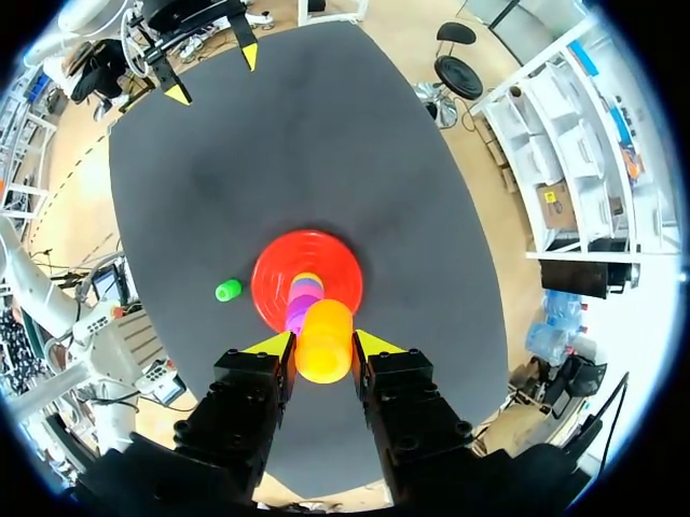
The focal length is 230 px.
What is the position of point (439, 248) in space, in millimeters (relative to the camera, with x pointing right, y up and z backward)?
(189, 6, -372)

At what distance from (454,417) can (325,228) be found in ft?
1.05

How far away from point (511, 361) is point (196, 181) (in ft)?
7.07

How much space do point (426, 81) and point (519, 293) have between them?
1617 millimetres

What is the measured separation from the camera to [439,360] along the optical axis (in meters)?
0.37

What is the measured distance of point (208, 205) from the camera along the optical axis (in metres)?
0.34

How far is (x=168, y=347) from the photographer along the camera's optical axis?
1.083 ft

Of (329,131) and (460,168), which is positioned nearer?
(329,131)

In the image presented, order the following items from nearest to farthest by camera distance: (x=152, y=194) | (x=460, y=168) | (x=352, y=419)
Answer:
1. (x=152, y=194)
2. (x=352, y=419)
3. (x=460, y=168)

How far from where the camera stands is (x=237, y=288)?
1.064ft

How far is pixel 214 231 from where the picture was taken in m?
0.34

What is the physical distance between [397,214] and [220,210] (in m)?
0.29

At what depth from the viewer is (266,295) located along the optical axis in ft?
1.06

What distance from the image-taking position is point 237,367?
0.07 meters

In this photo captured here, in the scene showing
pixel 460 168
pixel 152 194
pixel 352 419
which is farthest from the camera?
pixel 460 168

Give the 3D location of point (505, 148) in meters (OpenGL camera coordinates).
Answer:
(1.071, 0.643, -1.000)

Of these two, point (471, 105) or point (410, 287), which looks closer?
point (410, 287)

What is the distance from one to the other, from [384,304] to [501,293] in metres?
1.35

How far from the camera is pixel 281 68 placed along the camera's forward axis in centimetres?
34.2

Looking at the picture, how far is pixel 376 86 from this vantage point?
0.36m

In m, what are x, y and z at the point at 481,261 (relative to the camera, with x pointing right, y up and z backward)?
(0.294, -0.019, -0.380)

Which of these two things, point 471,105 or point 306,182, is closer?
point 306,182

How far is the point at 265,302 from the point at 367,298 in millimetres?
160
